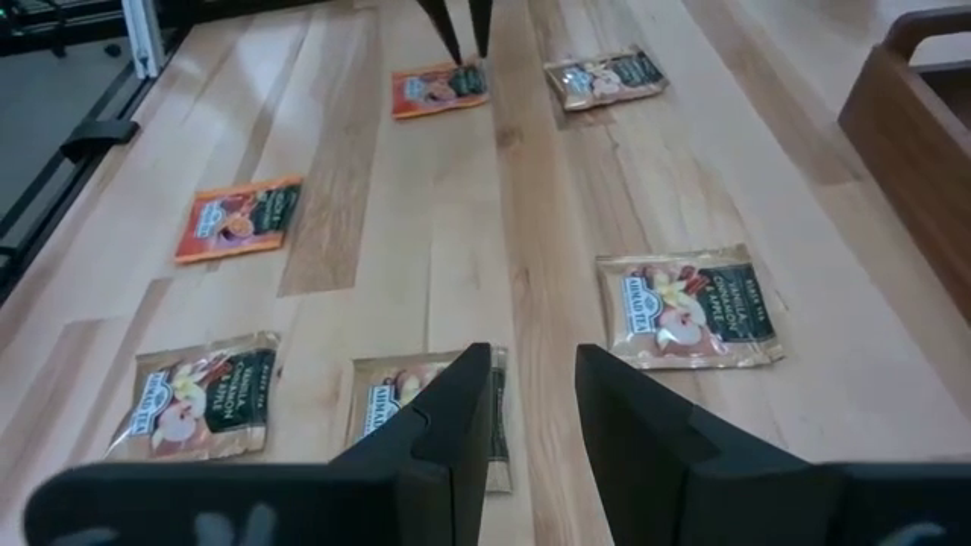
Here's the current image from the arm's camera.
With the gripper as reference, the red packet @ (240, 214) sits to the left.
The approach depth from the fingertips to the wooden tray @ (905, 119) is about 168 millimetres.
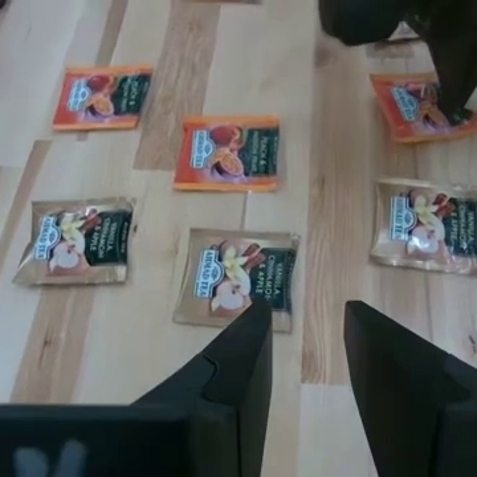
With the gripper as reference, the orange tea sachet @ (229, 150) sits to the left.
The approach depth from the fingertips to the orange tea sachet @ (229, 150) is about 227 millimetres.
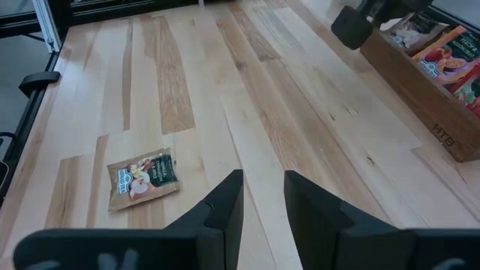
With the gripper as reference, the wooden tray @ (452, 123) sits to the right.
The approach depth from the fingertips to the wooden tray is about 168 millimetres.
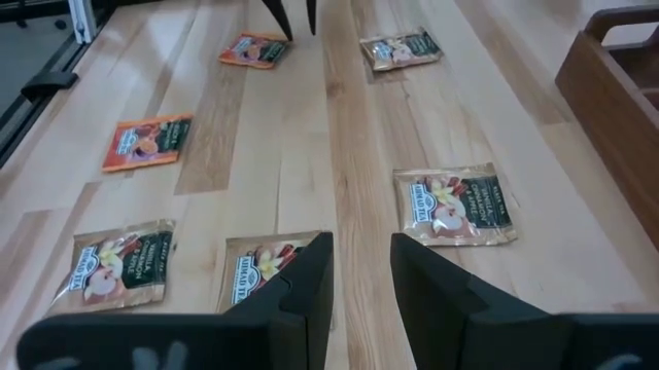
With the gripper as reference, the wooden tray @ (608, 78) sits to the right.
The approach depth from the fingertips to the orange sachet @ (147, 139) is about 217 millimetres.
